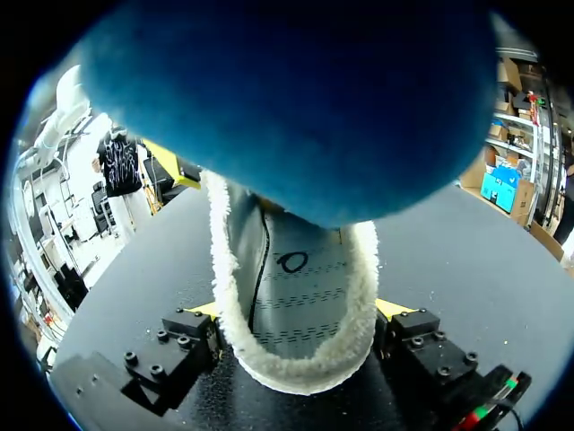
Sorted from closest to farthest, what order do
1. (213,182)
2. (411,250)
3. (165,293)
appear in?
(213,182) < (165,293) < (411,250)

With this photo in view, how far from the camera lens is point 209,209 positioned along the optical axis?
11.58 inches

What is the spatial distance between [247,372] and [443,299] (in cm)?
13.7

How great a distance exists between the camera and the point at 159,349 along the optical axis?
0.139ft

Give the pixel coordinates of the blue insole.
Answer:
[296,100]

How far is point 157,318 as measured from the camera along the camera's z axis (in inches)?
4.08

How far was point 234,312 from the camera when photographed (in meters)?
0.063

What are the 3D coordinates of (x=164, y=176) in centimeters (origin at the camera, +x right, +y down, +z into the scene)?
(-162.6, -63.8, 178.0)

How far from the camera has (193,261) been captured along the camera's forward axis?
0.553 feet

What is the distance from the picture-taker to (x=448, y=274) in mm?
120

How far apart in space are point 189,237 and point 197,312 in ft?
0.572

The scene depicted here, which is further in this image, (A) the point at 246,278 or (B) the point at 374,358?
(A) the point at 246,278

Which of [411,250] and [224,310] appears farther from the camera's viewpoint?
[411,250]

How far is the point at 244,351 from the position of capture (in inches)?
2.10

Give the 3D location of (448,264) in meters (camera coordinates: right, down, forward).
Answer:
(0.135, 0.032, 0.129)

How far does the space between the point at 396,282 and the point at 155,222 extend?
382 mm

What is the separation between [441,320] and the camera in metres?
0.087

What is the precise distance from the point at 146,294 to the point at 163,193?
2.356 m
